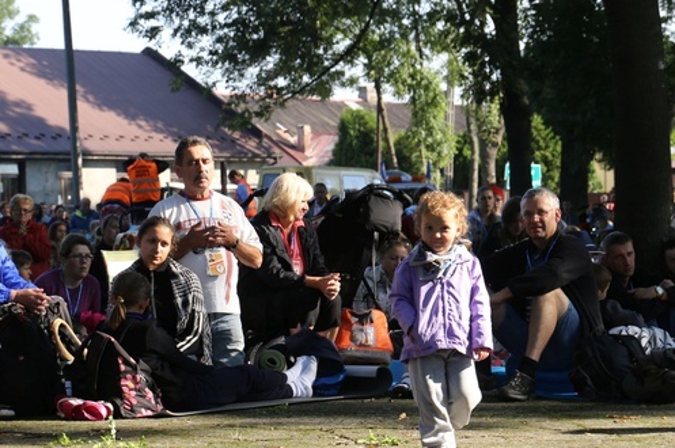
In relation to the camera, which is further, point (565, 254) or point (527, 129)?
point (527, 129)

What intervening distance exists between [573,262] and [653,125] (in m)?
4.57

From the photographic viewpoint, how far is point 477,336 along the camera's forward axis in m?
9.35

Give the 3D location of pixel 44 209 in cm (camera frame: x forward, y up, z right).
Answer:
(4421, 35, -725)

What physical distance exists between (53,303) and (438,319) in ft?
13.7

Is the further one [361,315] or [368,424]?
[361,315]

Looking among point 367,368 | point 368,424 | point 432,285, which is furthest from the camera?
point 367,368

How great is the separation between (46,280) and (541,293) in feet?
14.3

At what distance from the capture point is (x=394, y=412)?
12411 mm

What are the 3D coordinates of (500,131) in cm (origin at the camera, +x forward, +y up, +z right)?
(7229, 375, 658)

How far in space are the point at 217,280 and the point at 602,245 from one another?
4.15 m

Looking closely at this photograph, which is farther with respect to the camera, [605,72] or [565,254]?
[605,72]

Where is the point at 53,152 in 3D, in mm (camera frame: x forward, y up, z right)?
(61080, 2435, -9694)

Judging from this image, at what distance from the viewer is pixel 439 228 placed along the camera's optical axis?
9448mm

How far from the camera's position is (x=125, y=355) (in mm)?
12044

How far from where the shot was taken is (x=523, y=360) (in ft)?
43.1

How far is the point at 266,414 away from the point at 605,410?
2.34 m

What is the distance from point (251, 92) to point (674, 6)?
9.57 m

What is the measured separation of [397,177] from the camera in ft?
171

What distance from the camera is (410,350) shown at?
9.37 metres

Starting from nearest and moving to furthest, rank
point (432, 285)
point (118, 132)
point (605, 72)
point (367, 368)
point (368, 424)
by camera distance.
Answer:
point (432, 285), point (368, 424), point (367, 368), point (605, 72), point (118, 132)

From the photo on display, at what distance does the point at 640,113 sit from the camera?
17.1 metres

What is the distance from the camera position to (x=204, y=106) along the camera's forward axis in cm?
6995
